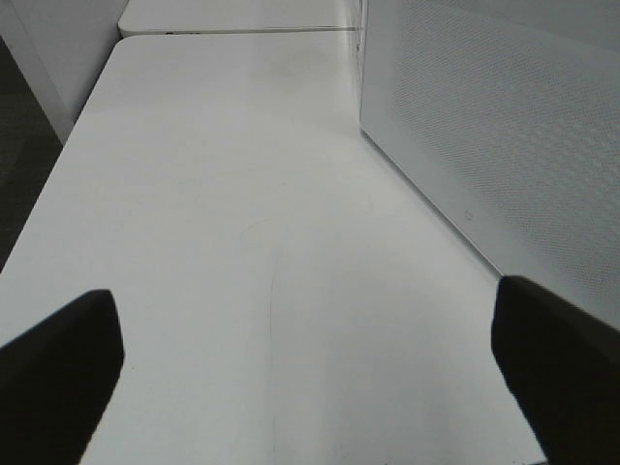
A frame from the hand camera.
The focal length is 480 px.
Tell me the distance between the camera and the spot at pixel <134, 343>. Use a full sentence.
In camera coordinates, the spot at pixel <134, 343> has a depth of 39.2cm.
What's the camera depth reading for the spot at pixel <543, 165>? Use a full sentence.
The scene depth at the spot at pixel <543, 165> is 32.3cm.
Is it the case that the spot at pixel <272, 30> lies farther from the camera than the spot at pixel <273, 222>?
yes
